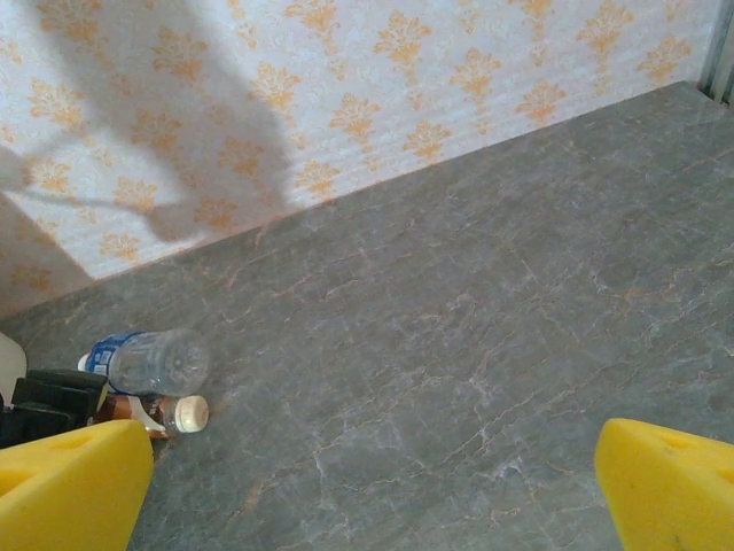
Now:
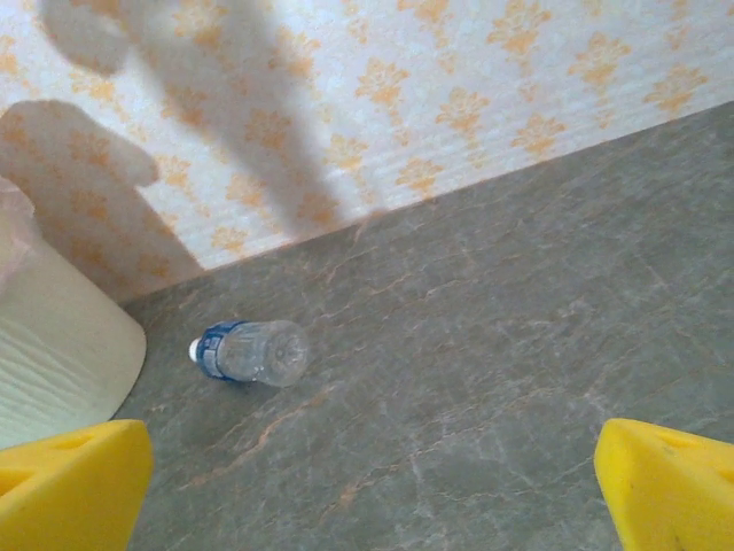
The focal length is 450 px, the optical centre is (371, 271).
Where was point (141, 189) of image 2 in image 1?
[11, 195]
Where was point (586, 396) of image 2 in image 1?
[470, 381]
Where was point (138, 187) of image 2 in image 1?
[7, 192]
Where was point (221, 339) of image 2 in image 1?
[113, 352]
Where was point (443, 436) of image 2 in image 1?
[344, 431]
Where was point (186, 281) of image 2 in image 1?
[72, 293]
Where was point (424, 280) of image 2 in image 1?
[324, 281]
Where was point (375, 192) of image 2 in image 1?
[274, 195]
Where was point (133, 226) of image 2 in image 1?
[4, 235]
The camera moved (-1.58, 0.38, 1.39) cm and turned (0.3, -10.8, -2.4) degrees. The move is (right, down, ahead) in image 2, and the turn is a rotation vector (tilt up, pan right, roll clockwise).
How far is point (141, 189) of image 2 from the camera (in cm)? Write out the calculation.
Same point in image 1: (11, 195)
Lens distortion: small
With the camera's turn undone = (11, 195) rotated by (-0.3, 10.8, 2.4) degrees = (136, 195)
Parallax in y = 195 - 189 = 6 px, too small to triangulate
Depth ≈ 58.0 cm
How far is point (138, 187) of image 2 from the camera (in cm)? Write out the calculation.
Same point in image 1: (7, 192)
Lens distortion: small
With the camera's turn undone = (7, 192) rotated by (-0.3, 10.8, 2.4) degrees = (133, 192)
Parallax in x = 133 - 138 = -5 px, too small to triangulate
Depth ≈ 57.8 cm
